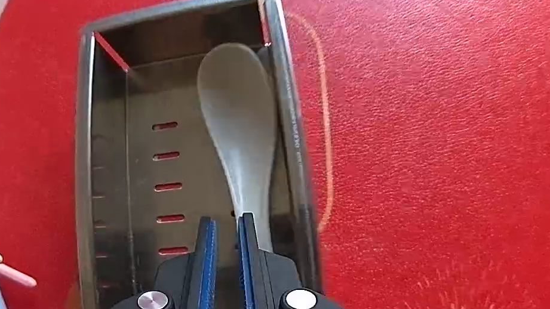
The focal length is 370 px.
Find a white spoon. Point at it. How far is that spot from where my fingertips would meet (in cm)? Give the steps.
Where the fingertips would meet: at (226, 244), depth ≈ 12.9 cm
White spoon: at (237, 105), depth ≈ 17.1 cm
Ahead = object depth - fingertip depth = 17.1 - 12.9 = 4.2 cm
Right of the fingertips ≈ 0.6 cm
Down from the fingertips ≈ -5.4 cm
Total distance = √(ahead² + right² + down²) = √(4.2² + 0.6² + (-5.4)²) = 6.9 cm
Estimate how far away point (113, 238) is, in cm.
16.0
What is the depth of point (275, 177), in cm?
16.0
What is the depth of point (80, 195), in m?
0.147
